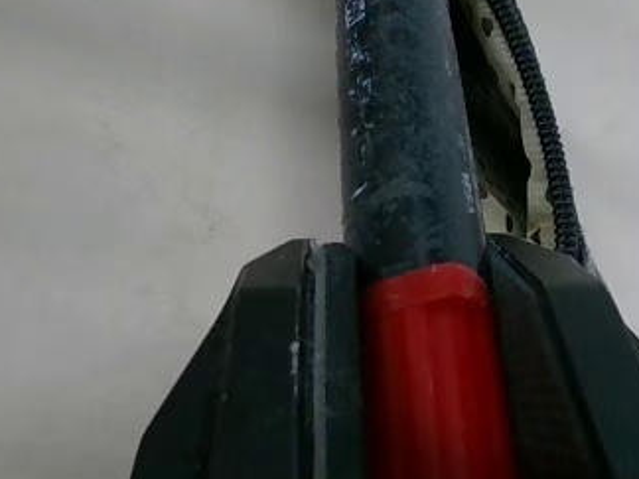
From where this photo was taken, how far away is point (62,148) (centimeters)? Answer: It's 20.7 cm away.
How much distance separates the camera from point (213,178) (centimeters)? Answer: Its depth is about 22.0 cm.
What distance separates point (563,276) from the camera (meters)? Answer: That's 0.078 m.
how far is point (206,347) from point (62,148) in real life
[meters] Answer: Just about 0.148 m.
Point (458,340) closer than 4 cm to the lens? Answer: No.
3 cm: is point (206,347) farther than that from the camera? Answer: Yes.
